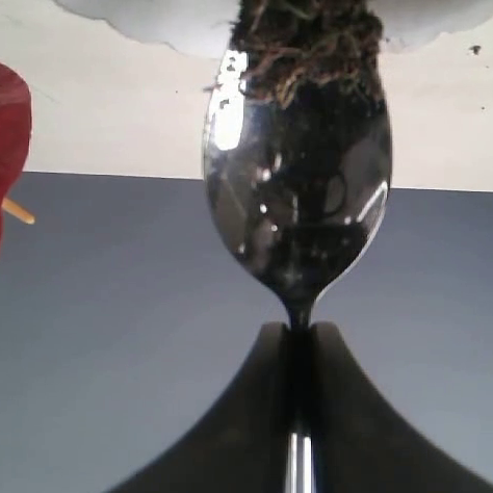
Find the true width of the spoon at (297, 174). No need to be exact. 40 millimetres
